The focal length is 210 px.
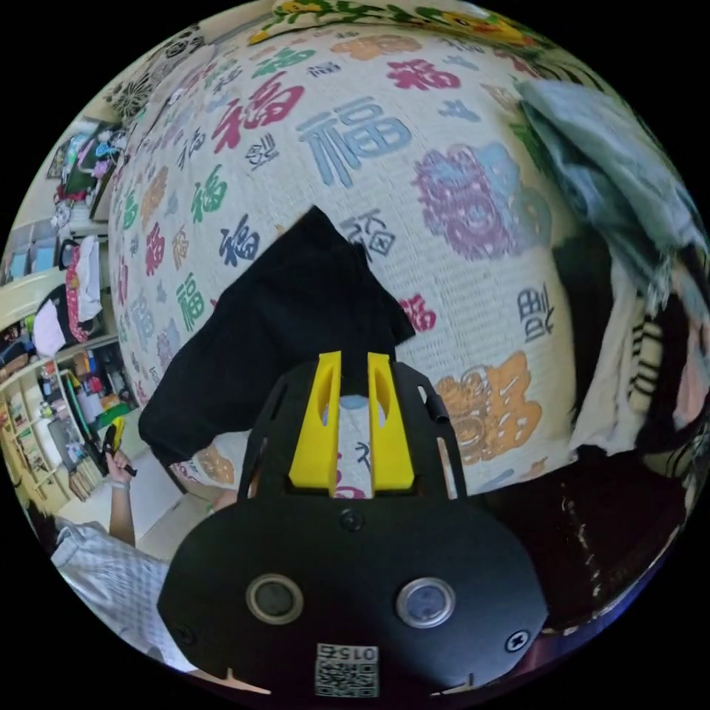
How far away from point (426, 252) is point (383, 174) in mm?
107

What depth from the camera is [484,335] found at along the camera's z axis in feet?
0.679

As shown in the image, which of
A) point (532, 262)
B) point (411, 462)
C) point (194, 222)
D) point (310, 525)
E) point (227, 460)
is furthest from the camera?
point (227, 460)

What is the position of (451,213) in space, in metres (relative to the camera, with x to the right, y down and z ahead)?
(0.102, -0.158, 0.177)

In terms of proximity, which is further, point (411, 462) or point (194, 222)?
point (194, 222)

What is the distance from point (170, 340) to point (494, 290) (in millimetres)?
574

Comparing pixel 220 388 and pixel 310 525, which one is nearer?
pixel 310 525

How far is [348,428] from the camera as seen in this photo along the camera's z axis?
0.282 metres

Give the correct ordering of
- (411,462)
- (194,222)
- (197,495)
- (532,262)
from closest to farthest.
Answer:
(411,462), (532,262), (194,222), (197,495)

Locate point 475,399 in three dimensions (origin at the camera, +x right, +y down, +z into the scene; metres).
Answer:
(0.146, 0.048, 0.230)

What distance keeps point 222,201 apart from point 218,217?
0.027 meters

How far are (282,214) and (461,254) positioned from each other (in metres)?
0.219

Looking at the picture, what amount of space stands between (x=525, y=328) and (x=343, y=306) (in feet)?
0.710

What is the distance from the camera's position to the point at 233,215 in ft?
0.743

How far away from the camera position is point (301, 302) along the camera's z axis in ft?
0.779

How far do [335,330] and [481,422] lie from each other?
0.725 ft

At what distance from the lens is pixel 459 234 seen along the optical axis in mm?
183

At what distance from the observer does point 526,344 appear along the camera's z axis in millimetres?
198

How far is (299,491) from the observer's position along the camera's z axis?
57 millimetres

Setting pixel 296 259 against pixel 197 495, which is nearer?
pixel 296 259

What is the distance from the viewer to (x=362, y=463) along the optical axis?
29.8 centimetres

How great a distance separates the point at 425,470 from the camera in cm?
6.1

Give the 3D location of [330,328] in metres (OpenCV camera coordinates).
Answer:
(-0.032, -0.038, 0.241)
